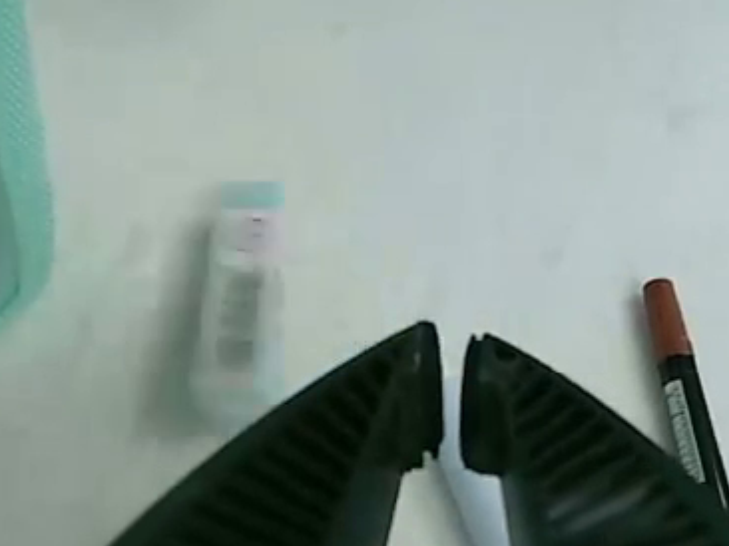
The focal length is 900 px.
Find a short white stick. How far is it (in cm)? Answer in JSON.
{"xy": [242, 301], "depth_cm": 22.0}
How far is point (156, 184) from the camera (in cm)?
23.3
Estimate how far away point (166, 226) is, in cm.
22.8
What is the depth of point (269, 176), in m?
0.24
